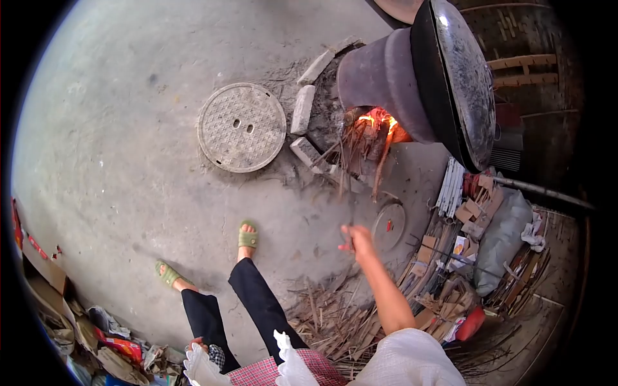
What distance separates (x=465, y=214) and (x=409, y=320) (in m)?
1.784

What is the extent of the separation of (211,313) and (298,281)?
23.98 inches

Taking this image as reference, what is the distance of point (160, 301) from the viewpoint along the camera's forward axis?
719 mm

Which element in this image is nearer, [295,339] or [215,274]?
[295,339]

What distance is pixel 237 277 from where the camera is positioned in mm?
804

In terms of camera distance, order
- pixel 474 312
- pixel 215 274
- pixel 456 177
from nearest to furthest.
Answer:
pixel 215 274 < pixel 474 312 < pixel 456 177

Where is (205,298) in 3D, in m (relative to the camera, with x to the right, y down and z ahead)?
(-0.488, 0.481, 0.697)

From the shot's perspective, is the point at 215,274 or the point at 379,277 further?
the point at 215,274

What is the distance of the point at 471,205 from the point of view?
1549mm

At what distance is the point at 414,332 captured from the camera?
0.241 meters

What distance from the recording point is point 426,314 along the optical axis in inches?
52.52

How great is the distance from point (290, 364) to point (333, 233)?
1.024m

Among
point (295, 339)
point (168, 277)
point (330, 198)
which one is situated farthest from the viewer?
point (330, 198)

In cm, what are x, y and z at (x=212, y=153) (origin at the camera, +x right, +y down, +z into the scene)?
(-41.2, -15.5, 72.4)

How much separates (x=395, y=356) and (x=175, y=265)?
0.991 meters

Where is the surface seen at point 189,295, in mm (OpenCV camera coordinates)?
(-562, 473, 678)

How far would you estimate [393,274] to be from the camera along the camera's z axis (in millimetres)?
1793

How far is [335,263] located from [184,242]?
92.3 centimetres

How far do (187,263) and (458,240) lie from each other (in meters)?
2.215

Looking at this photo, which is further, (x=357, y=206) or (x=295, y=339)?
(x=357, y=206)

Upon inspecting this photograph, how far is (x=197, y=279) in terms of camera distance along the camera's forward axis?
81.9 centimetres

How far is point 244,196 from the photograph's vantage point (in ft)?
2.927

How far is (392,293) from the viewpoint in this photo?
0.387 metres
